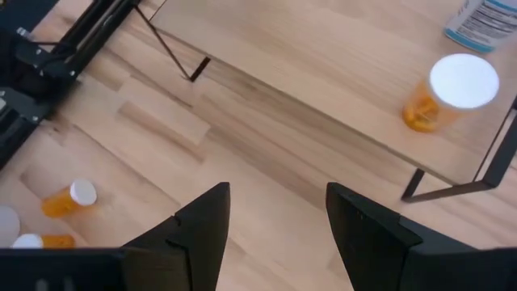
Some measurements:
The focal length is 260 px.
Viewed in portrait after a clockwise quarter-turn, does the round white cap located at (464, 79) lie toward the bottom or top?
a: bottom
b: top
-> a
If the photo were mistakenly rotated 180 degrees and then flipped top-to-bottom, which side of centre would the white bottle located at (481, 27) be on, right or left?
a: left
b: right
-> a
